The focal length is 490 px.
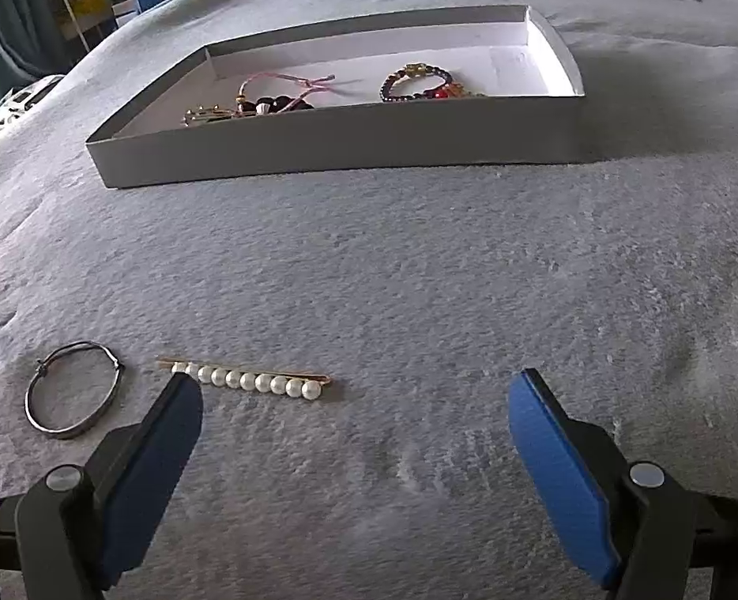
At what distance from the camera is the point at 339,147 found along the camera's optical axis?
0.780 feet

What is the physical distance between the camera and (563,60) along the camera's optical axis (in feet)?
0.813

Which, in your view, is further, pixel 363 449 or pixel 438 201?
pixel 438 201

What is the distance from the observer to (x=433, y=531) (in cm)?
11.4

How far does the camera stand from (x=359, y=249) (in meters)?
0.201

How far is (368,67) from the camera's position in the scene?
0.356 meters

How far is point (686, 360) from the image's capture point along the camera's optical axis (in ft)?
0.441

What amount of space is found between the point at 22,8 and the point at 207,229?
7.094ft

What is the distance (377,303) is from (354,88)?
216 millimetres

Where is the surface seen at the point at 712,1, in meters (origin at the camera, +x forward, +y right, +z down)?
(0.483, 0.520, -0.423)

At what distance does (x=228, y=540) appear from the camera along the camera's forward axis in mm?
119

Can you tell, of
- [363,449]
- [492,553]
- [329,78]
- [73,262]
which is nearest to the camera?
[492,553]

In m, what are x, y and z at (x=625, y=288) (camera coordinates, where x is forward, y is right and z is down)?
(0.161, 0.094, -0.003)

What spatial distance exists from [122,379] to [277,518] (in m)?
0.087

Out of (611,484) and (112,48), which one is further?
(112,48)

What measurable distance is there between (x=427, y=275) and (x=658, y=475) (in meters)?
0.122

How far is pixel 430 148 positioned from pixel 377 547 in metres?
0.183

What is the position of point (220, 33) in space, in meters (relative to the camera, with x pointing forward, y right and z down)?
(0.572, -0.203, -0.362)

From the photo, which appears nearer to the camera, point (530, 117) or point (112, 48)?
point (530, 117)

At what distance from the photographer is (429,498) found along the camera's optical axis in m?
0.121

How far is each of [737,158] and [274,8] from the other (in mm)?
663

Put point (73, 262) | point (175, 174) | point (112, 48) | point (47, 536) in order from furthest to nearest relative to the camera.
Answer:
1. point (112, 48)
2. point (175, 174)
3. point (73, 262)
4. point (47, 536)

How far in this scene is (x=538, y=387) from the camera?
10.6cm
